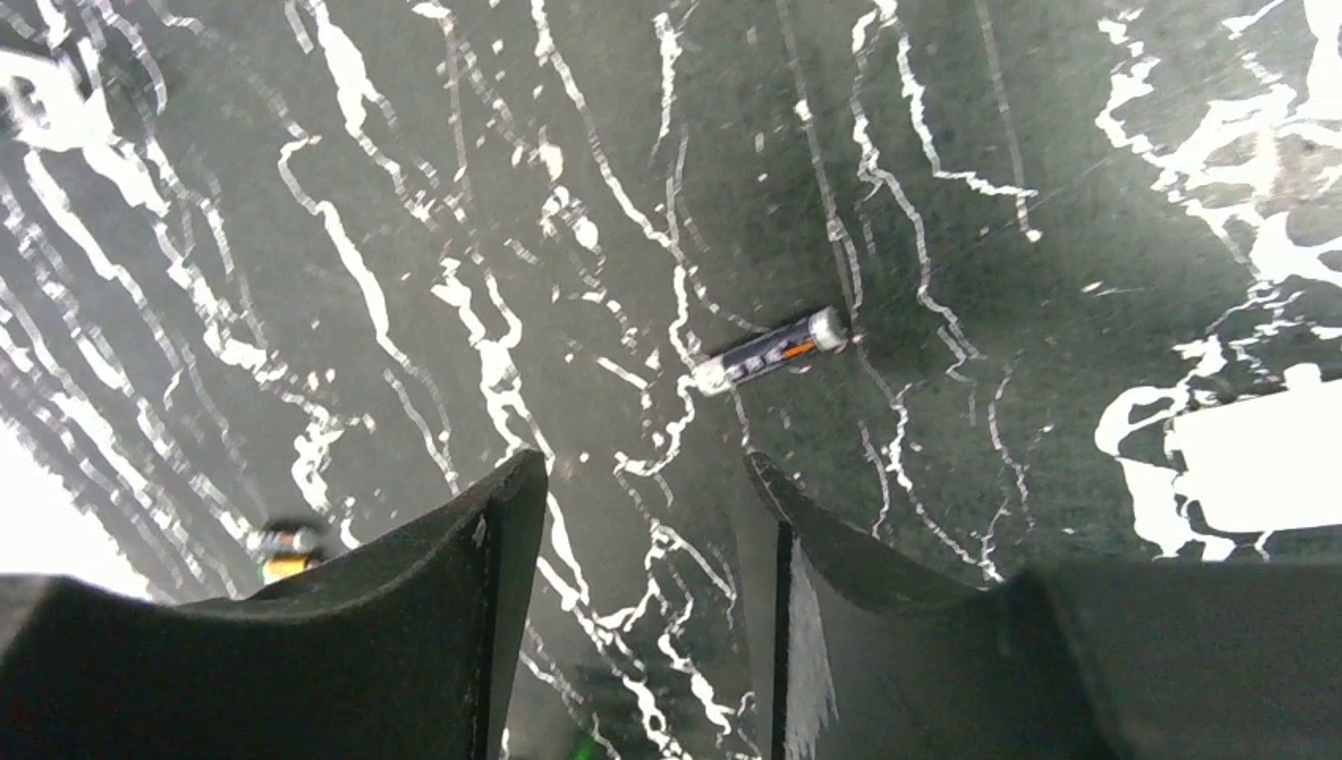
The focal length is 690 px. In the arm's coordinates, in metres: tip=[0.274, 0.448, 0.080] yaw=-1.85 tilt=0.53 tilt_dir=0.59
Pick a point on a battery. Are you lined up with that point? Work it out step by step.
Battery: pixel (817, 333)
Where the gripper would land: (721, 356)
Gap right in the image ≈ 0.026 m
Gap up in the image ≈ 0.012 m
Image right, in the arm's axes = (cos(yaw), sin(yaw)) = (cos(-1.85), sin(-1.85)) = (-0.276, -0.961)
Image up, in the arm's axes = (-sin(yaw), cos(yaw)) = (0.961, -0.276)
Move = gap right × image right + gap up × image up = 0.026 × (-0.276, -0.961) + 0.012 × (0.961, -0.276) = (0.004, -0.028) m
Goal = tip + move = (0.274, 0.448) + (0.004, -0.028) = (0.278, 0.420) m
Distance to move = √(0.004² + (-0.028)²) = 0.028 m
Lined up (within 0.02 m)? 0.028 ≥ 0.02, so no
